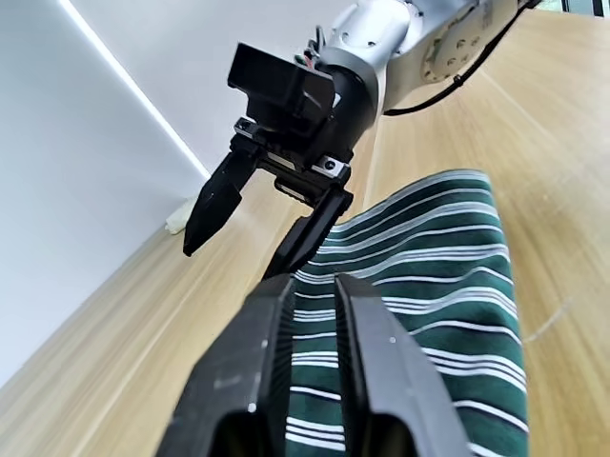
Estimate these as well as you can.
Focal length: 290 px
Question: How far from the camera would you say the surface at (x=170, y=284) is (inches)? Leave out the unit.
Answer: 18.2

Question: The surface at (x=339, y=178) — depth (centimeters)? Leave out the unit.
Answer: 17.1

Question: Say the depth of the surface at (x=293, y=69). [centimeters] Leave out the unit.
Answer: 13.1

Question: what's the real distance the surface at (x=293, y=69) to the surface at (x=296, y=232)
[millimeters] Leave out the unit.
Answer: 84

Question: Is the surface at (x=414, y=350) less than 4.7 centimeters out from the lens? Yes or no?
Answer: No.

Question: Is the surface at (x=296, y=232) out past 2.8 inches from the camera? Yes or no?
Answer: Yes.

